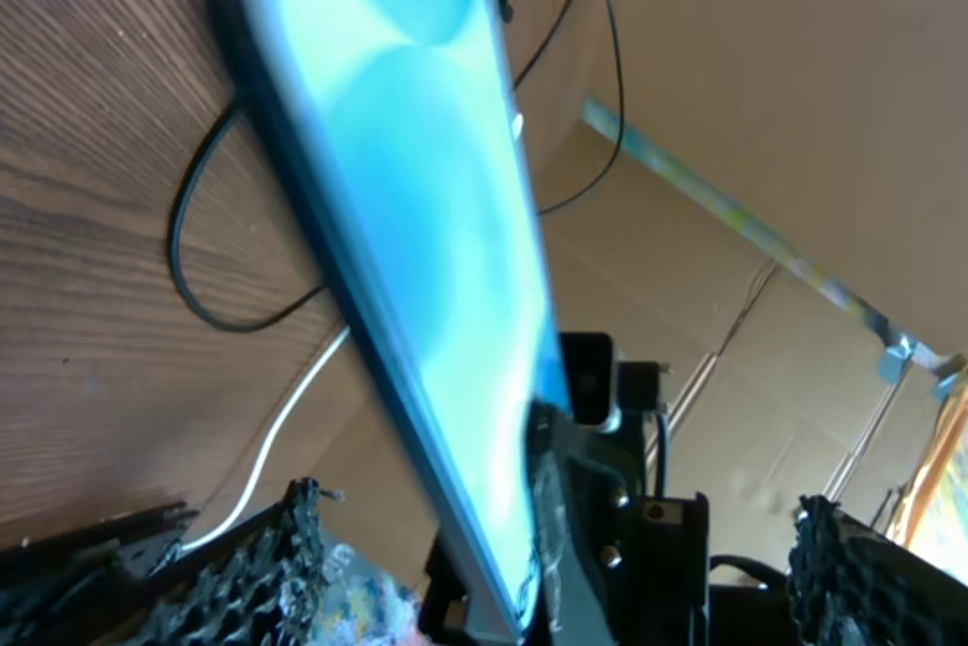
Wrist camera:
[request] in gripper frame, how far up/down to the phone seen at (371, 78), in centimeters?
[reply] Shift 6.8 centimeters up.
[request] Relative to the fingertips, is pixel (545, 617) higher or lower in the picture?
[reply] In the picture, pixel (545, 617) appears lower than the fingertips.
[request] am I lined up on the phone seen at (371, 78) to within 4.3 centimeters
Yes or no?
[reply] no
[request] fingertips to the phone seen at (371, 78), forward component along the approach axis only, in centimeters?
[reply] 1.1 centimeters more.
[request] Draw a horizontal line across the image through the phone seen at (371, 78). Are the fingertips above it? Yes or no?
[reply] No.
